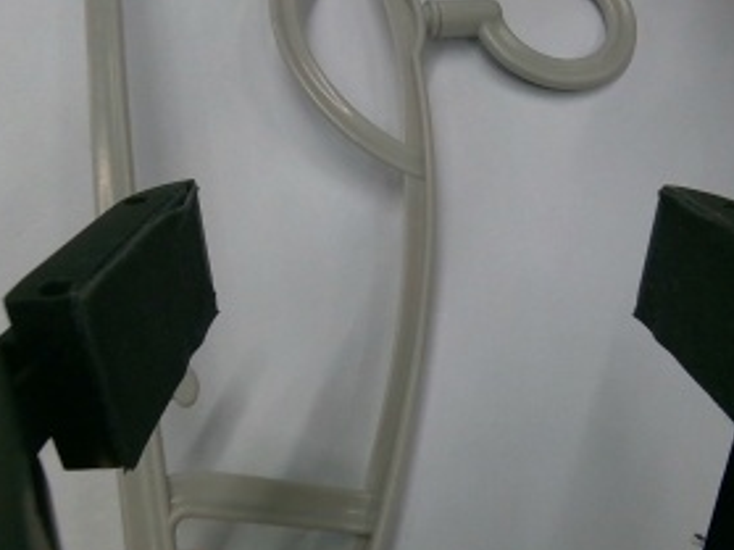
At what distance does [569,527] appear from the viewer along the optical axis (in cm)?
15.7

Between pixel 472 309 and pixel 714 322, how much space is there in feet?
0.305

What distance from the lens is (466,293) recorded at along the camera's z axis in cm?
17.9

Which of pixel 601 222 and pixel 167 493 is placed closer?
pixel 167 493

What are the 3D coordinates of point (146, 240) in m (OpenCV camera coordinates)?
(-0.031, -0.005, 0.082)

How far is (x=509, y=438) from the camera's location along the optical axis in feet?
0.541

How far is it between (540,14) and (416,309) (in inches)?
5.09

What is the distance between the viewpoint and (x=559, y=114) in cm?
20.2

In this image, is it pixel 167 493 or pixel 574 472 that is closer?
pixel 167 493

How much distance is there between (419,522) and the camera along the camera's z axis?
0.514ft

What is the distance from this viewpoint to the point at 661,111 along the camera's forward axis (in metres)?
0.203

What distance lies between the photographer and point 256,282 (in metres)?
0.178

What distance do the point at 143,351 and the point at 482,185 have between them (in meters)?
0.137

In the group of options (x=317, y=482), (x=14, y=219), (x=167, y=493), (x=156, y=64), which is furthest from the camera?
(x=156, y=64)

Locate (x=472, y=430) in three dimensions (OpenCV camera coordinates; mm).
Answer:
(31, 45, 165)

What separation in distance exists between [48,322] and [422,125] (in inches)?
5.82

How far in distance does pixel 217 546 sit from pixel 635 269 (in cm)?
15.0

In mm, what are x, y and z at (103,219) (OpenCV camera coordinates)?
(-39, -8, 88)

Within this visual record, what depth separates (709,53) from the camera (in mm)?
212

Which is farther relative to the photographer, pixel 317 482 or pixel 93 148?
pixel 93 148

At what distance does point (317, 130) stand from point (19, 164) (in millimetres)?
97

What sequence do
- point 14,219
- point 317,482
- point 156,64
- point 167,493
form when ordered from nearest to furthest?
1. point 167,493
2. point 317,482
3. point 14,219
4. point 156,64

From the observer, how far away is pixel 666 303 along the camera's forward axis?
9.9 cm
